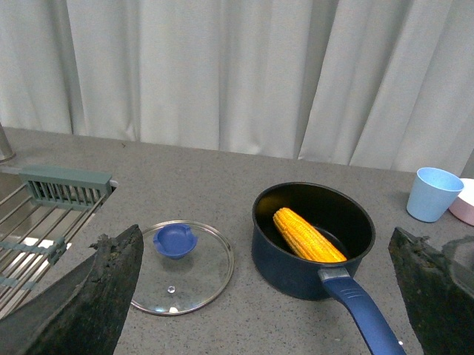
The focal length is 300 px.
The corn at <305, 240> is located 31.9 centimeters from the end effector's fingertips.
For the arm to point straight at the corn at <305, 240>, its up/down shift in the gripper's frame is 20.4 centimeters down.
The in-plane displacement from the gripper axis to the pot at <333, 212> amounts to 14.7 centimeters to the right and 21.3 centimeters down.
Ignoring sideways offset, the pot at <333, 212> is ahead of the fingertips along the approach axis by 30.8 centimeters.
